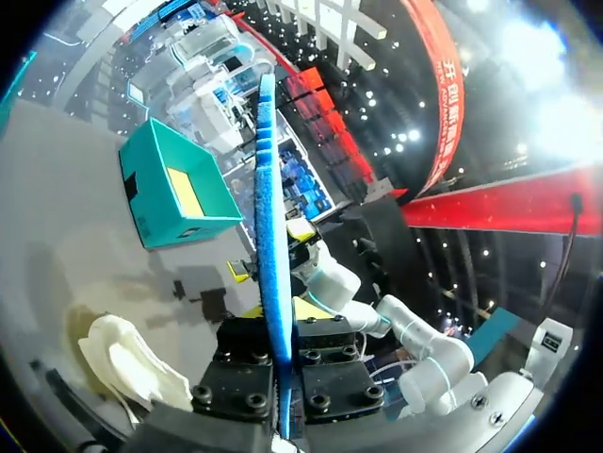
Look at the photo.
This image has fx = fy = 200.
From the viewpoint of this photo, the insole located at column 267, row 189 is 6.1 cm away.
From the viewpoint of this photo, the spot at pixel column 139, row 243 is 34.4 cm away.
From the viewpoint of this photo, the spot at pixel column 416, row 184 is 511.5 cm away.
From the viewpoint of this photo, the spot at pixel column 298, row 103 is 614.1 cm away.
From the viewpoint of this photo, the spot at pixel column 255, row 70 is 440.6 cm away.
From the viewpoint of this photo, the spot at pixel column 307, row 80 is 592.8 cm away.
